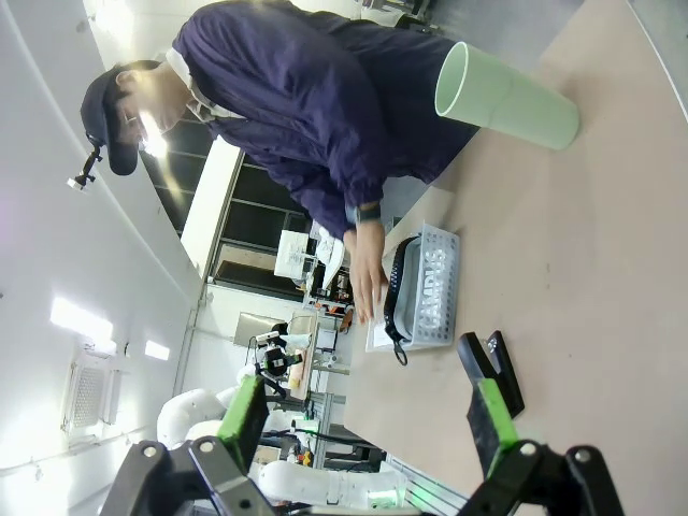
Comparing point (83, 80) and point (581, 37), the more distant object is point (83, 80).
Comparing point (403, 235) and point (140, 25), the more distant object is point (140, 25).
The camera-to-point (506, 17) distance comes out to 1.83 metres.
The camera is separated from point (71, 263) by 2.30 metres.
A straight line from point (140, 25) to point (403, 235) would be 3.68 metres long.
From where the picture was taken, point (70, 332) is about 2.33 metres away.
